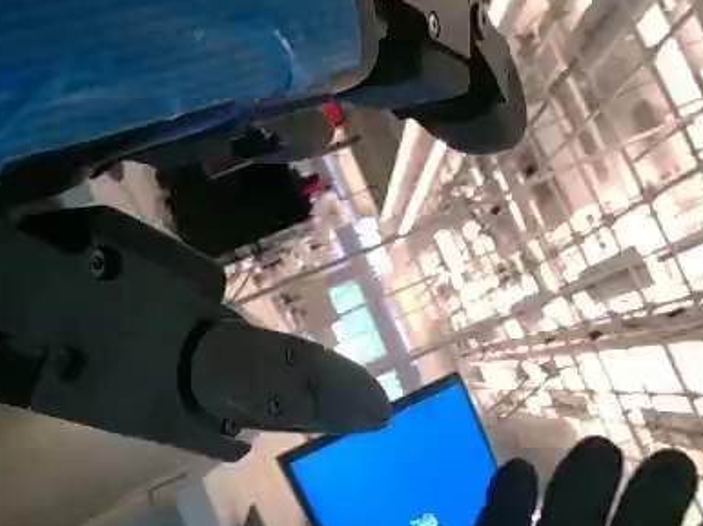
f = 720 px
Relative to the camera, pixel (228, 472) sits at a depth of 120.1 centimeters.
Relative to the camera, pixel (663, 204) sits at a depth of 359.4 centimeters.
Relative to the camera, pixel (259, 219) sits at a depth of 168.3 centimeters.
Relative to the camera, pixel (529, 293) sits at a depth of 510.4 centimeters.
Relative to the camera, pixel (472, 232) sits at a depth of 504.2 centimeters.
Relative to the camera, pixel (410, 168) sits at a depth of 462.8 centimeters.
